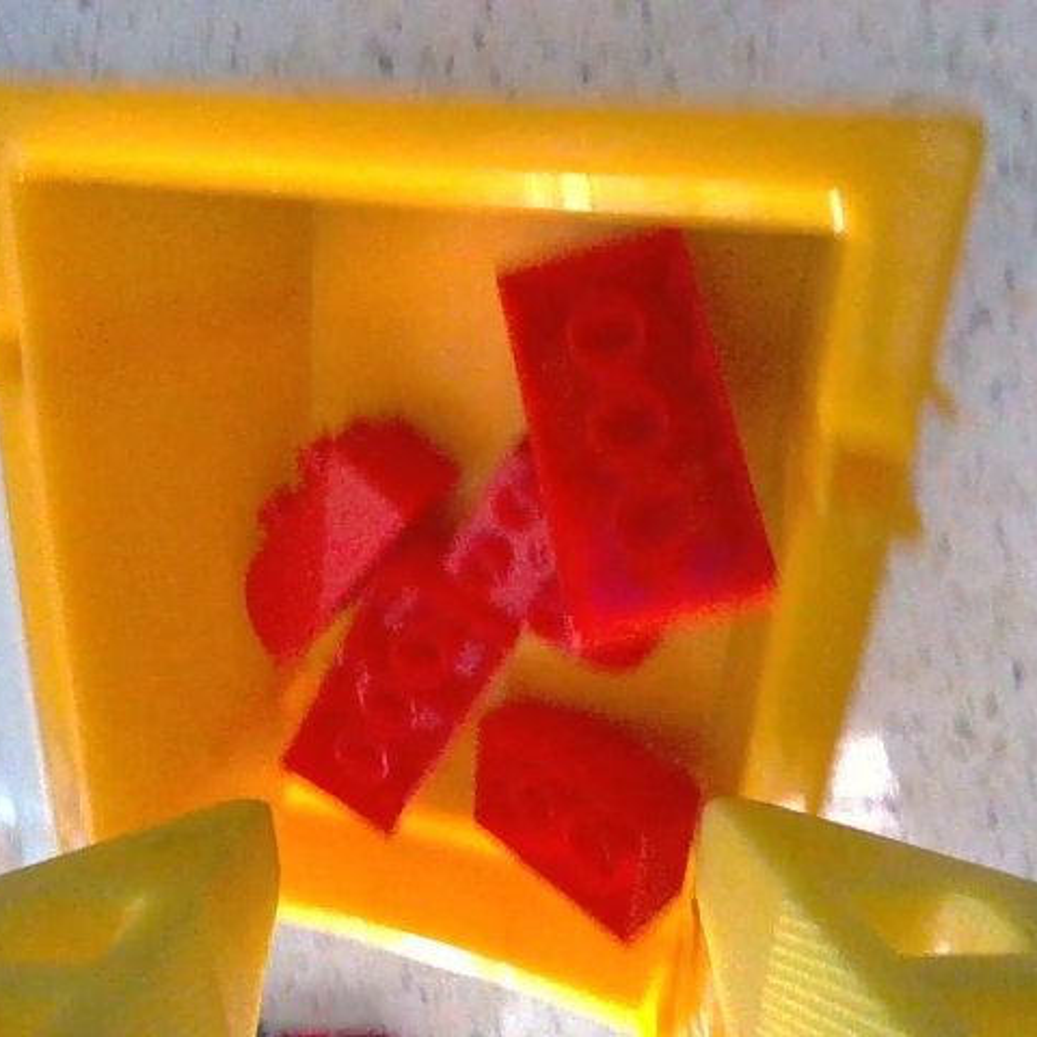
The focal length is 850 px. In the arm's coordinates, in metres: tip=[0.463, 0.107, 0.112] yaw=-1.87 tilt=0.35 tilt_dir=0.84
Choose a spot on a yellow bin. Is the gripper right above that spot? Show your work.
Yellow bin: at (428, 163)
Where the gripper would land: (578, 655)
Offset right in the picture ≈ -0.011 m
Offset up in the picture ≈ 0.071 m
Picture right, in the arm's axes = (cos(yaw), sin(yaw)) = (cos(-1.87), sin(-1.87)) = (-0.295, -0.956)
Picture up, in the arm's axes = (-sin(yaw), cos(yaw)) = (0.956, -0.295)
Move = offset right × picture right + offset up × picture up = -0.011 × (-0.295, -0.956) + 0.071 × (0.956, -0.295) = (0.071, -0.010) m
Goal = tip + move = (0.463, 0.107) + (0.071, -0.010) = (0.534, 0.097) m
Length of the move = √(0.071² + (-0.010)²) = 0.072 m
Lined up (within 0.02 m)? 0.072 ≥ 0.02, so no
